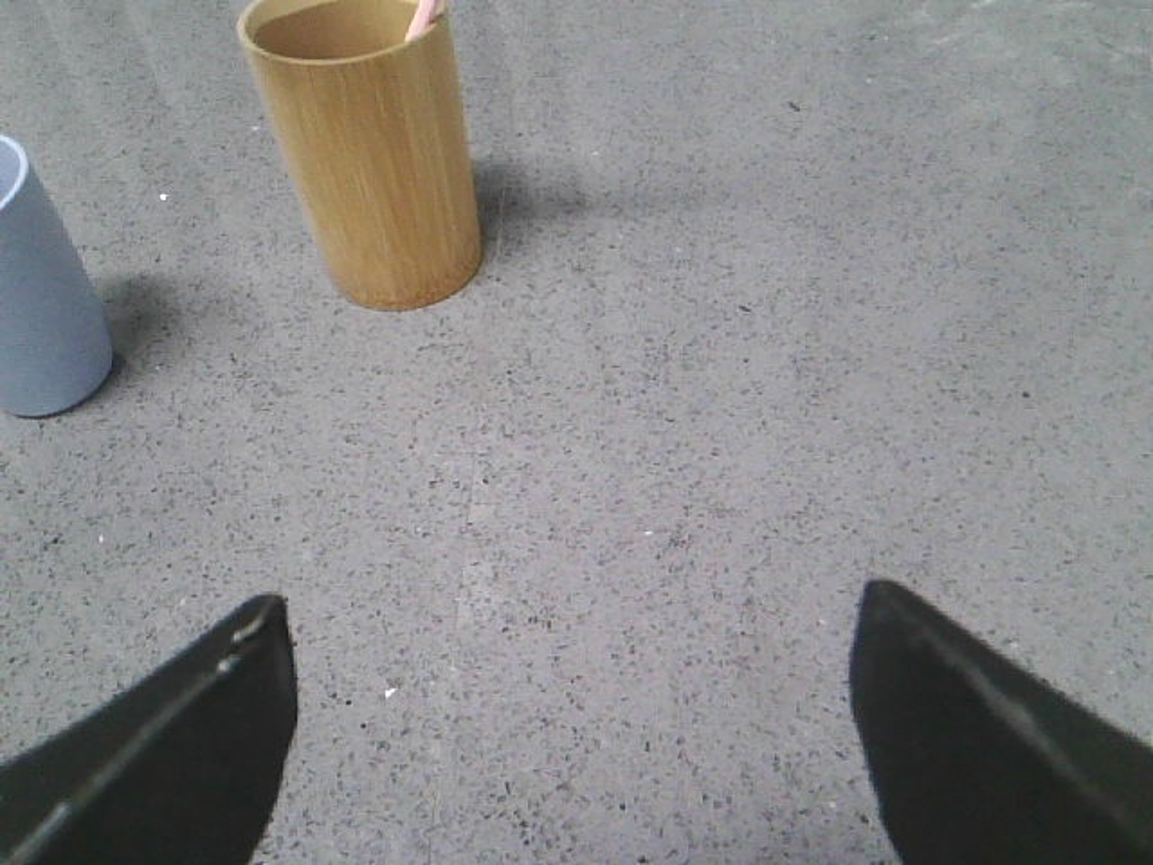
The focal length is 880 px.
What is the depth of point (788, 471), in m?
0.365
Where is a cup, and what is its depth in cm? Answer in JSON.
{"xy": [54, 328], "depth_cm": 37.1}
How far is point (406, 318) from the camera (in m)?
0.431
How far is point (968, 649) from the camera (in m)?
0.094
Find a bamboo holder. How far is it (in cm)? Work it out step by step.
Location: (366, 109)
Opposite edges: (286, 161), (466, 134)
Size in pixels = sqrt((466 - 286)^2 + (161 - 134)^2) = 182 px
Actual size ≈ 7.8 cm
Distance = focal length * actual size / size in pixels = 880 * 7.8 / 182 = 37.7 cm
